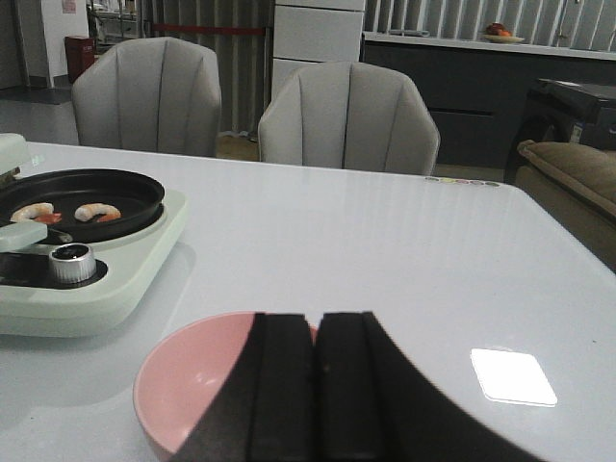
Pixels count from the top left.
Of the pink bowl at (x=188, y=386) and the spot at (x=401, y=344), nearest the camera position is the pink bowl at (x=188, y=386).
The spot at (x=95, y=339) lies at roughly 411 millimetres from the camera.
The camera sees the spot at (x=373, y=220) at a depth of 703 millimetres.
